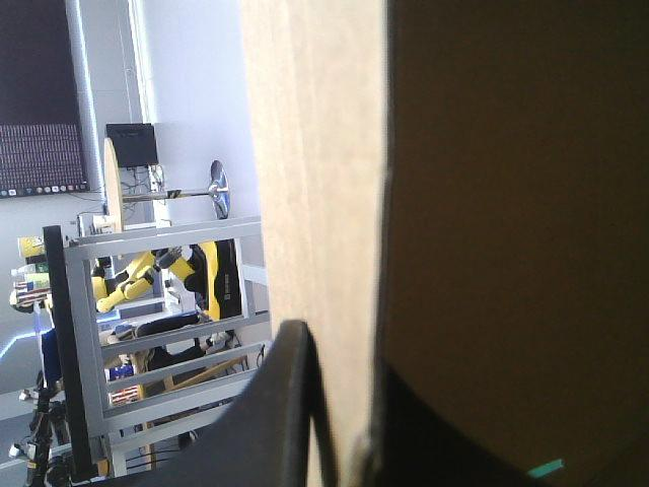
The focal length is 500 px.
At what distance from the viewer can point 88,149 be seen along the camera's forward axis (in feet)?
12.877

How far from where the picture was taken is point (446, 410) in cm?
15.8

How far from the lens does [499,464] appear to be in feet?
0.203

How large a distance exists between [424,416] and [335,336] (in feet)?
0.075

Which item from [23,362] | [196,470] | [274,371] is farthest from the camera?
[23,362]

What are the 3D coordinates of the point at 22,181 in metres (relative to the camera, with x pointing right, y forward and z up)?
(-2.203, 3.753, 0.278)

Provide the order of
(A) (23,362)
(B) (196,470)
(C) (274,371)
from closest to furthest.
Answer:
(B) (196,470)
(C) (274,371)
(A) (23,362)

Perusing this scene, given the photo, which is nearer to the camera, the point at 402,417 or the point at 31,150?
the point at 402,417

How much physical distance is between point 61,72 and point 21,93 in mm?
319

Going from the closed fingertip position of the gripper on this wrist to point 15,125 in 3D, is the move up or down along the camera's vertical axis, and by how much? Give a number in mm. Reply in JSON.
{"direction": "up", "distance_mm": 715}

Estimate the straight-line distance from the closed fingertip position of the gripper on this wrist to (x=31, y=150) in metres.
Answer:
4.264

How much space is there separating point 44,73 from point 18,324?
186.3cm

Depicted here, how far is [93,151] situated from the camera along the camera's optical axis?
3946 mm

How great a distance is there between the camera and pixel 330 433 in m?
0.094

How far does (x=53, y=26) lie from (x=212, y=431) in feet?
14.670

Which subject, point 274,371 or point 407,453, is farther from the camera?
point 274,371

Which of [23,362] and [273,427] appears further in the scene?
[23,362]

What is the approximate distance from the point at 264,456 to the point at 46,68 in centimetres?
439.5

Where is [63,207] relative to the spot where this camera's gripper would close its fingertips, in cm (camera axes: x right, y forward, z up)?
(-197.6, 376.8, 11.7)

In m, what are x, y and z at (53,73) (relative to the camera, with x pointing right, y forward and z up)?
(-2.004, 3.804, 1.090)

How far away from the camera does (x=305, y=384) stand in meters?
0.088

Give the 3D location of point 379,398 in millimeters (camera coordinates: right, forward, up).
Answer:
(9, 79, -28)

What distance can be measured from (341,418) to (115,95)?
3.997m

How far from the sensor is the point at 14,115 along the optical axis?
12.180ft

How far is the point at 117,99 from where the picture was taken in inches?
144.72

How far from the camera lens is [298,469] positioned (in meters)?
0.062

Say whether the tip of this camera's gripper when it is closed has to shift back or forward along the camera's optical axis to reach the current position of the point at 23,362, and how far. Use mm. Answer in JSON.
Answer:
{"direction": "forward", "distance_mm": 3524}
